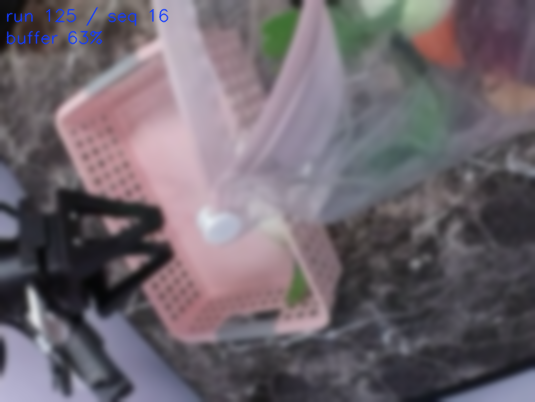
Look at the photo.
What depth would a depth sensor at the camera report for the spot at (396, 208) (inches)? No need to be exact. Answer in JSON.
{"answer_in": 17}
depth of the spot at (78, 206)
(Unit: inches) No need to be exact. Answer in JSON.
{"answer_in": 12}
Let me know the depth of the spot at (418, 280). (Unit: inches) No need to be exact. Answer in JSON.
{"answer_in": 18}
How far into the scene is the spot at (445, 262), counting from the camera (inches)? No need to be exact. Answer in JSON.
{"answer_in": 17}
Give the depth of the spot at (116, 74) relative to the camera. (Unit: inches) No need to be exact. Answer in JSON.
{"answer_in": 15}
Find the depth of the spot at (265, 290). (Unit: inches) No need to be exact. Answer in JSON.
{"answer_in": 20}
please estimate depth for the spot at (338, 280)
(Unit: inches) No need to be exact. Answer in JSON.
{"answer_in": 18}
